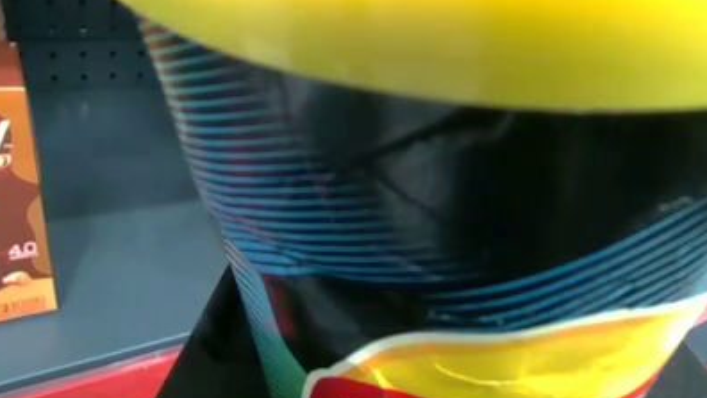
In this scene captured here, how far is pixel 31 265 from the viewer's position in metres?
0.336

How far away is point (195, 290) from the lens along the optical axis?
0.411m

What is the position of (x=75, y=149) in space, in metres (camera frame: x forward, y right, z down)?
(0.472, -0.218, -0.039)

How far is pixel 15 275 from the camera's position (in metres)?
0.337

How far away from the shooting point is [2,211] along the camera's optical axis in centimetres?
30.3

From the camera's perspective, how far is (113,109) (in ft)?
1.679

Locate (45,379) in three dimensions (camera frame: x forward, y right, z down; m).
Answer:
(0.344, -0.176, 0.104)

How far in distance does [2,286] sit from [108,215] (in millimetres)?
106

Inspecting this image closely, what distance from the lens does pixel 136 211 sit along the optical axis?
44.5 cm

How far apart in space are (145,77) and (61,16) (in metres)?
0.083

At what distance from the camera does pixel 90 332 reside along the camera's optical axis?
37.0 centimetres

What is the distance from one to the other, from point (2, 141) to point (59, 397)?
0.519 ft

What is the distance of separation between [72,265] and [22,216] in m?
0.097

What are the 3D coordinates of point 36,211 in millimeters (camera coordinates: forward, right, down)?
(312, -164, 7)

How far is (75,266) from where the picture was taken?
0.400 metres

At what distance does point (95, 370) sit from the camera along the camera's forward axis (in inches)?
14.05

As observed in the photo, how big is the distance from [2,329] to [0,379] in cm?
3.3
